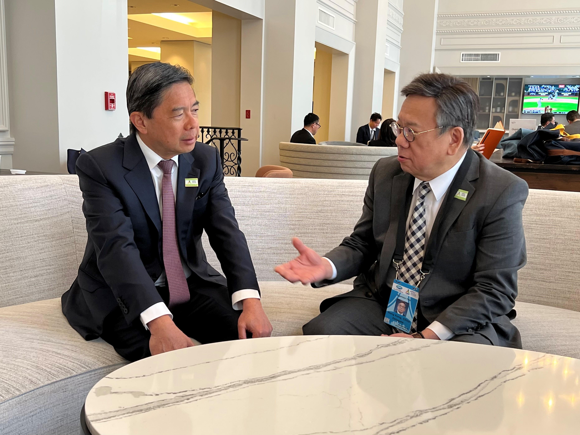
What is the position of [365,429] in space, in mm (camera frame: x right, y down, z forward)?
(139, 388, 934)

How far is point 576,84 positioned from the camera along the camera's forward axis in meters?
15.3

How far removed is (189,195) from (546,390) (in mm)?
1273

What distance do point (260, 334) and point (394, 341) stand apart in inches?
19.1

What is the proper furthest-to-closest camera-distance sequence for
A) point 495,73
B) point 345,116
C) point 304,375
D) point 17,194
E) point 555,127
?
point 495,73
point 345,116
point 555,127
point 17,194
point 304,375

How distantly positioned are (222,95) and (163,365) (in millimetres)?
8083

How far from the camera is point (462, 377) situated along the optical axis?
1147 millimetres

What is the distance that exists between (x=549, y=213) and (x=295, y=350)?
1509mm

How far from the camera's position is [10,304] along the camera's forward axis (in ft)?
6.69

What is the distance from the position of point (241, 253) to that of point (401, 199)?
0.61 metres

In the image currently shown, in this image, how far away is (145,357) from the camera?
5.28ft

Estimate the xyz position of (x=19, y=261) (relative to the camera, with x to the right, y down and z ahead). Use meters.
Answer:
(-1.07, 0.17, 2.02)

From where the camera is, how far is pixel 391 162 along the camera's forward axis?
1933 mm

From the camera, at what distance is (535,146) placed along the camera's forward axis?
3593 millimetres

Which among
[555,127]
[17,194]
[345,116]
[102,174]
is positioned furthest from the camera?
[345,116]

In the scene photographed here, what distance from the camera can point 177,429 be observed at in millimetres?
909

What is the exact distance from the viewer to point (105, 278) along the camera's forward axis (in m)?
1.64

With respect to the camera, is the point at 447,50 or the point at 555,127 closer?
the point at 555,127

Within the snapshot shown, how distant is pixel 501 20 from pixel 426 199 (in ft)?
53.2

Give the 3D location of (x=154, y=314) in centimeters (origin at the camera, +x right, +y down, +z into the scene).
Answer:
(-42, 30, 158)

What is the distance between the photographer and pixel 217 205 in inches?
77.2

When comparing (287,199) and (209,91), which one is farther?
(209,91)

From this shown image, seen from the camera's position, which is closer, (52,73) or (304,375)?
(304,375)
